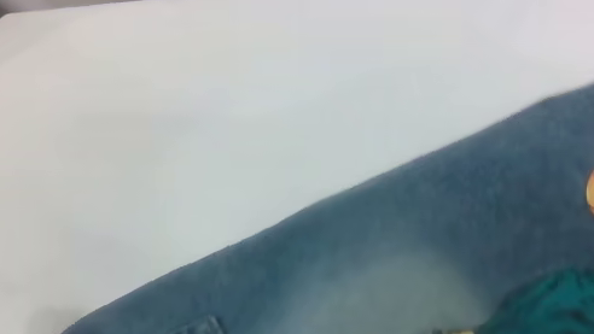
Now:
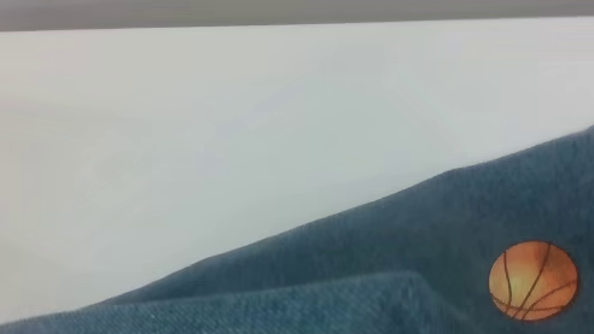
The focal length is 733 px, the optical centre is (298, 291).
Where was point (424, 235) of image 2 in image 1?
[522, 156]
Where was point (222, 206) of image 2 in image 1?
[328, 143]
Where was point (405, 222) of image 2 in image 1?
[504, 145]
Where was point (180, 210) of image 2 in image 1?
[289, 149]
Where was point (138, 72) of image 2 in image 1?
[243, 27]
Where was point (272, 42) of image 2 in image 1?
out of view
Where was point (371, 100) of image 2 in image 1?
[468, 37]
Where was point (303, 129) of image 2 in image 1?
[403, 68]
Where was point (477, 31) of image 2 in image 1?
out of view
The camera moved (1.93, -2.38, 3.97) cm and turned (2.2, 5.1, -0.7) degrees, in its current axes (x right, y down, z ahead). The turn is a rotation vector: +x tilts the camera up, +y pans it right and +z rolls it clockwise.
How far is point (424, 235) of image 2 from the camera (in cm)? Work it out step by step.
In image 1: (522, 156)
Lens distortion: small
Without the rotation = (522, 156) rotated by (-2.2, -5.1, 0.7) degrees = (453, 190)
Parallax in y = 190 - 235 = -45 px
Pixels from centre = 190 - 291 = -101 px
Depth = (focal length × move down - pixels from centre × move ahead) / parallax = (733 × (-2.38) - (-101) × 3.97) / (-45) = (-1744.54 - (-400.97)) / (-45) = -1343.57 / (-45) = 29.9 cm
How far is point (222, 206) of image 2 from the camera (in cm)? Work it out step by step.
In image 1: (328, 143)
Lens distortion: small
Without the rotation = (328, 143) rotated by (-2.2, -5.1, 0.7) degrees = (264, 172)
Parallax in x = 264 - 222 = 42 px
Pixels from centre = 264 - 298 = -34 px
Depth = (focal length × move right - pixels from centre × move ahead) / parallax = (733 × 1.93 - (-34) × 3.97) / 42 = (1414.69 - (-134.98)) / 42 = 1549.67 / 42 = 36.9 cm
